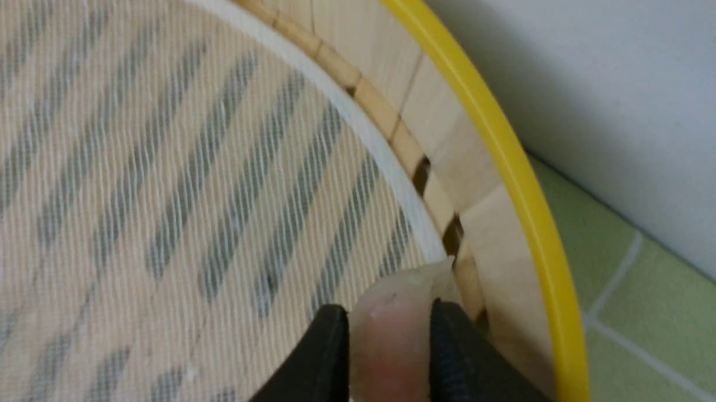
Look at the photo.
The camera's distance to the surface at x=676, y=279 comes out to 7 inches.
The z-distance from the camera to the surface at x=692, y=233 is 6 inches.
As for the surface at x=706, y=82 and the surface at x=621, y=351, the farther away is the surface at x=621, y=351.
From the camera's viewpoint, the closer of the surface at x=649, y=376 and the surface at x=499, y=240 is the surface at x=499, y=240.
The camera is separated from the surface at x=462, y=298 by 5 inches.
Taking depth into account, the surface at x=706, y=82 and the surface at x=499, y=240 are 2 inches apart.
